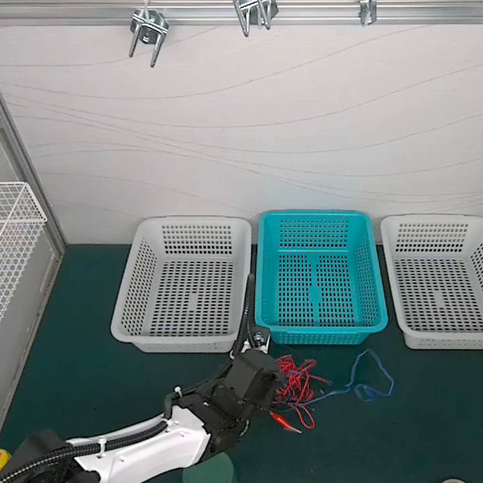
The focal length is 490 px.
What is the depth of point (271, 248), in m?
1.192
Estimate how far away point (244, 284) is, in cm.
106.8
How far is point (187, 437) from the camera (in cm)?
58.5
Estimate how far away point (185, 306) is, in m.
1.115
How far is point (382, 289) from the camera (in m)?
1.022
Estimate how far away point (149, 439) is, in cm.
53.9
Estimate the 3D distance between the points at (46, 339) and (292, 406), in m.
0.562
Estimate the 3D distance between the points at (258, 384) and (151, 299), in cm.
52.0
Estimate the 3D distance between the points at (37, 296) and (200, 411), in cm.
72.8
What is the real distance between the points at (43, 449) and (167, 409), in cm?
16.1
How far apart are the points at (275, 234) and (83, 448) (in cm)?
79.2
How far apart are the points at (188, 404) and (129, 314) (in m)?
0.434
